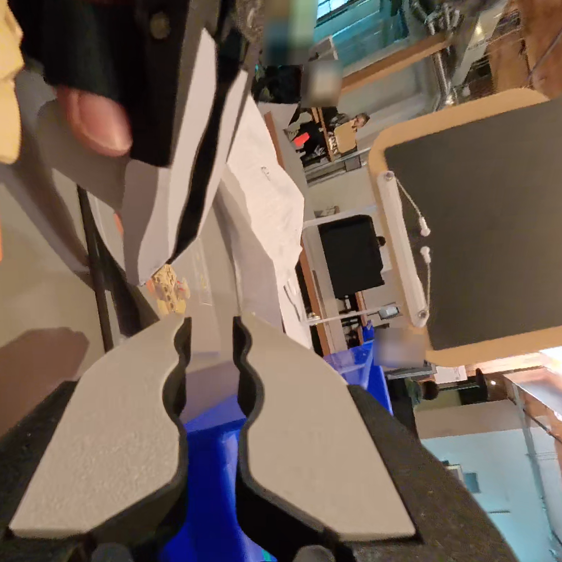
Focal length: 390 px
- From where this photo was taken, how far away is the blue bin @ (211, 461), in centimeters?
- 13.8 centimeters.
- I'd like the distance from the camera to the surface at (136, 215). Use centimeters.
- 14.3 centimeters.
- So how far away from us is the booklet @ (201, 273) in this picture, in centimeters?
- 28.3 centimeters.
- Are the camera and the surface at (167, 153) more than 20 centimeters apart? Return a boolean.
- False
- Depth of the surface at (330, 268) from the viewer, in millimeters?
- 2848 millimeters.
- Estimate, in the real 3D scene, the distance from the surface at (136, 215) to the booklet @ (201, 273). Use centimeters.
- 14.1 centimeters.
